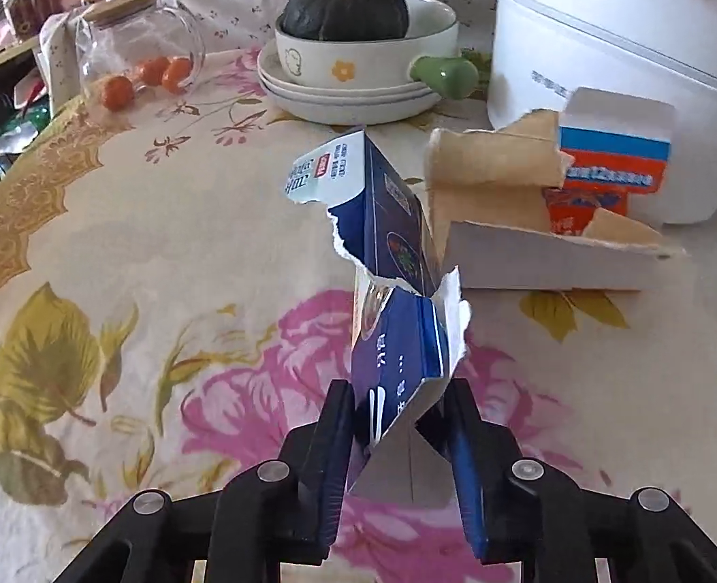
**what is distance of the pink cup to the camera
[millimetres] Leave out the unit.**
Not in the image.

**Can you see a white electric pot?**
Yes.

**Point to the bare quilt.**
Not in view.

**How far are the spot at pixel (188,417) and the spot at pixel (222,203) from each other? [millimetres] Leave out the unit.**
147

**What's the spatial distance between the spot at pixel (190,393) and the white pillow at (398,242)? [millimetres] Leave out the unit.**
Not in this picture.

